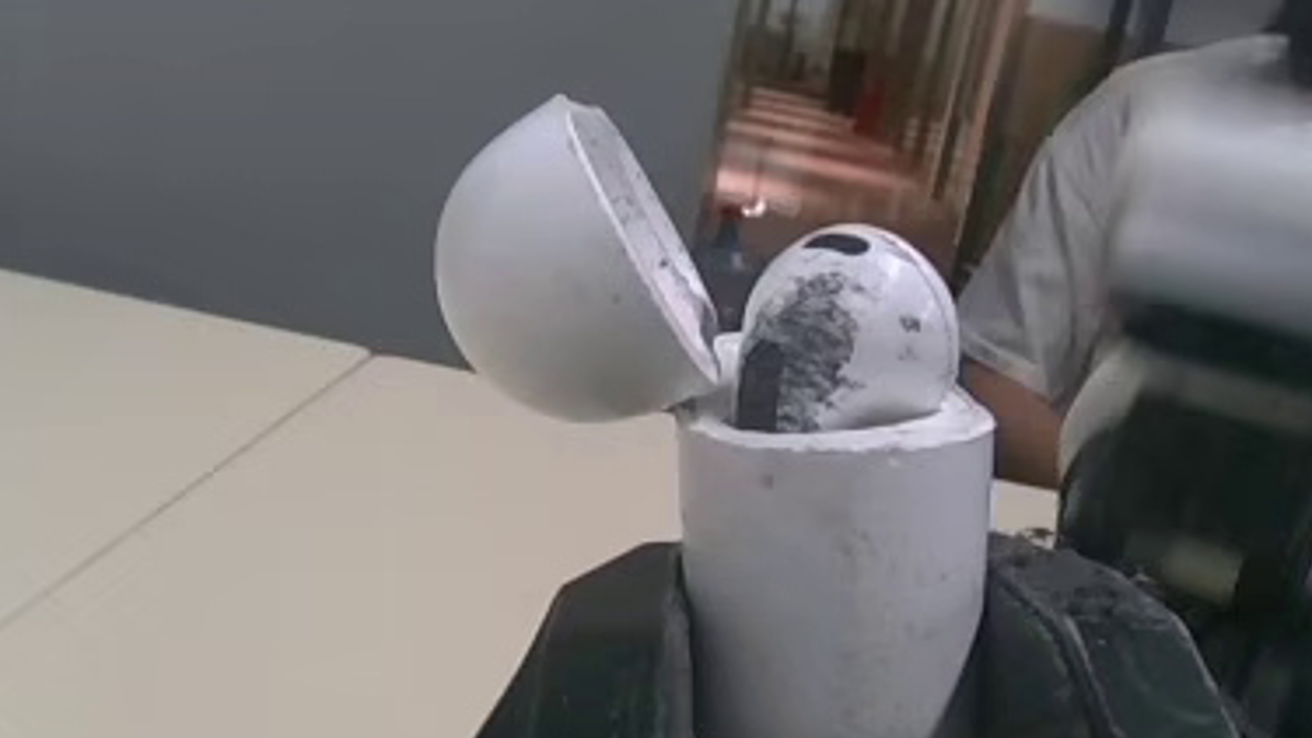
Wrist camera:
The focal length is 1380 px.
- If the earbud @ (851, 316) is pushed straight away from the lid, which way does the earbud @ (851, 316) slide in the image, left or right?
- Right.
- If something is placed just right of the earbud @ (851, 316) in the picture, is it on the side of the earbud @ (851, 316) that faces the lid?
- No.
